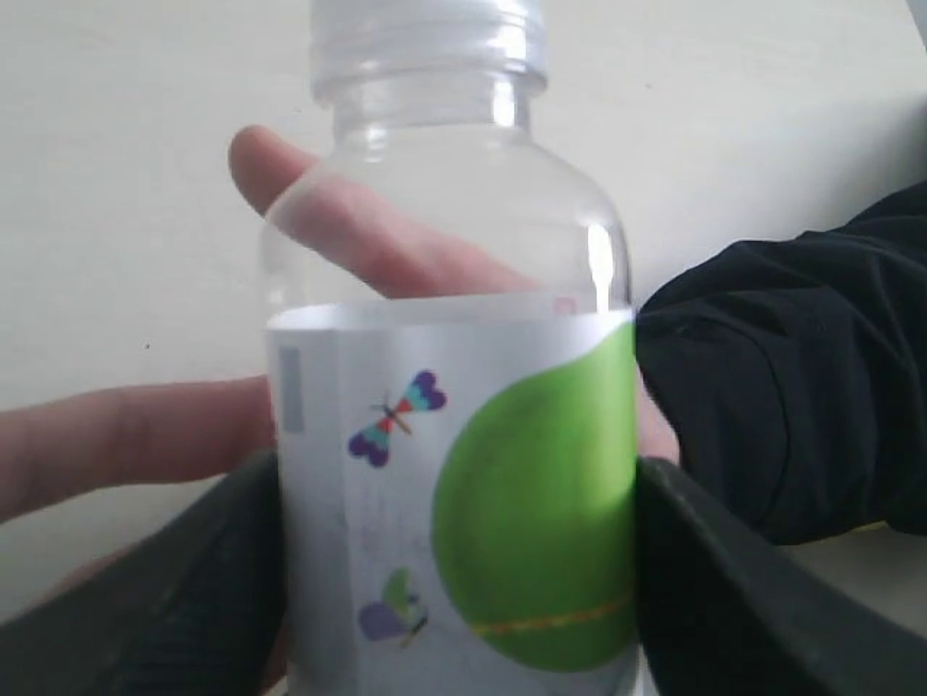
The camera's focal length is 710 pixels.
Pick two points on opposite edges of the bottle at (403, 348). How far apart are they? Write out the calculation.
True span ≈ 5.5 cm
Opposite edges: (268, 350), (632, 345)
Span in pixels = √((632 − 268)² + (350 − 345)²) = 364 px
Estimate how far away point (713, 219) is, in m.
0.410
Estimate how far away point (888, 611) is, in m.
0.381
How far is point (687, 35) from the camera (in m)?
0.452
